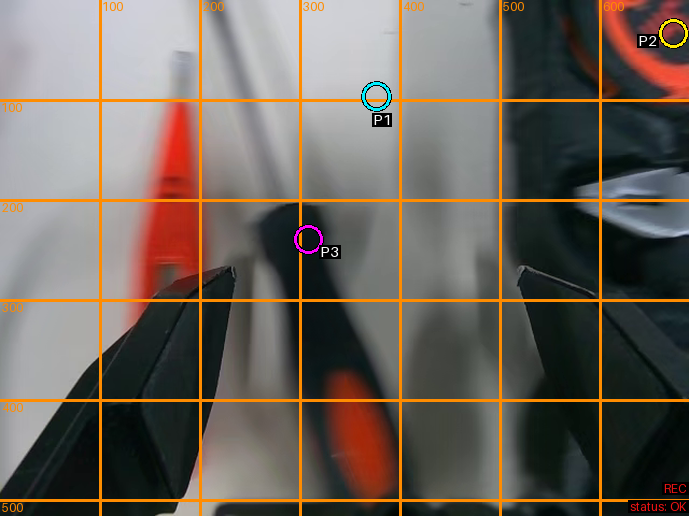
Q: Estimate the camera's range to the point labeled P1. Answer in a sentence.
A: The camera is 5.2 in from the point labeled P1.
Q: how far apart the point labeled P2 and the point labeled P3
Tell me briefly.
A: Best guess: 5.2 in.
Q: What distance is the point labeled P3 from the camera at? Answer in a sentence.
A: The camera is 4.5 in from the point labeled P3.
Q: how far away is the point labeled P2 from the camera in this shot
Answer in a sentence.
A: I'd estimate 5.1 in.
